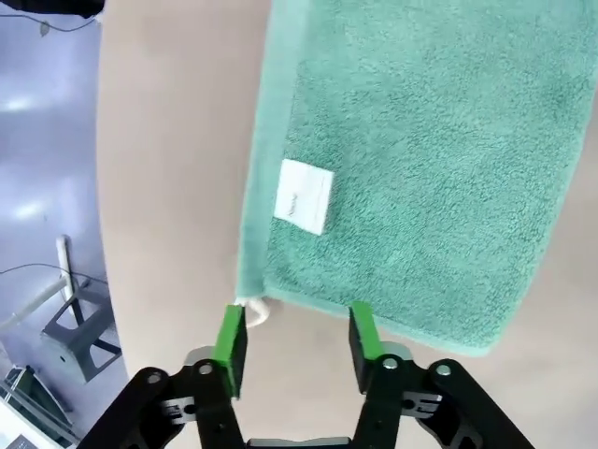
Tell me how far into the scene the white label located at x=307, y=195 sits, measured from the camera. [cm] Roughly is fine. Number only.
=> 17
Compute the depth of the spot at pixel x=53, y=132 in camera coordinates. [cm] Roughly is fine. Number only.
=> 118
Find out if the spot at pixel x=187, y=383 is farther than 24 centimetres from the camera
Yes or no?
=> no
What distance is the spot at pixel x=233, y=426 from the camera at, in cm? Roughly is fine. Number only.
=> 8
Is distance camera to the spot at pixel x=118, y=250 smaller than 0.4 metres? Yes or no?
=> yes
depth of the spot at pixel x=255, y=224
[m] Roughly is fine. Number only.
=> 0.19
